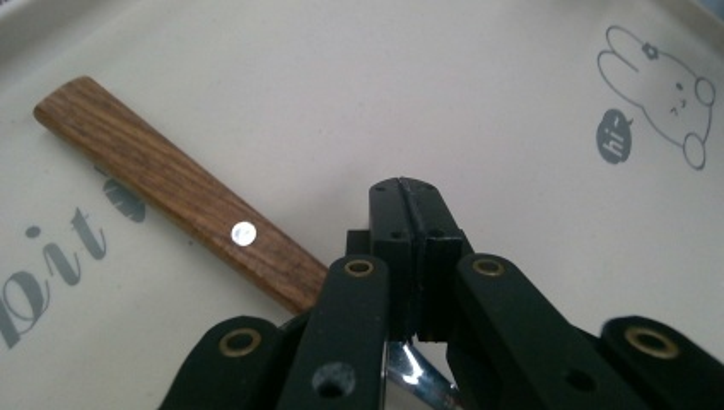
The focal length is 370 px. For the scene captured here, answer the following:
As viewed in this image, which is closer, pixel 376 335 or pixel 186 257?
pixel 376 335

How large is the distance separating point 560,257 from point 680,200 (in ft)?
0.26

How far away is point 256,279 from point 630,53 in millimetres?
215

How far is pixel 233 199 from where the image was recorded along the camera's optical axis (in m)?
0.10

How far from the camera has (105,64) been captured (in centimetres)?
10.9

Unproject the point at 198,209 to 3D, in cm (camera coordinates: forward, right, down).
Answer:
(9.3, -4.1, 0.1)

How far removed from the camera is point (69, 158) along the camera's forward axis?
0.10 meters

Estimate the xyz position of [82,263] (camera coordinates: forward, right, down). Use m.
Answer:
(0.091, -0.069, 0.015)

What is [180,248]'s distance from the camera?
9.9cm

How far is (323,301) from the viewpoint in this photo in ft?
0.21

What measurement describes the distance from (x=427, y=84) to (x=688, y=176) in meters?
0.14

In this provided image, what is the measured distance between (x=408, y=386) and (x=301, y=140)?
78mm

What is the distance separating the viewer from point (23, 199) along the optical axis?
0.302 ft

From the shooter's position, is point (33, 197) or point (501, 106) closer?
point (33, 197)

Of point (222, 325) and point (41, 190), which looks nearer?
point (222, 325)

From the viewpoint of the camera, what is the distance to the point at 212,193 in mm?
95

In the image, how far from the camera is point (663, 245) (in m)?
0.15

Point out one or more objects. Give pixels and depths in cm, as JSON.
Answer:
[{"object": "wooden handle", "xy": [171, 180], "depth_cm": 9.3}]
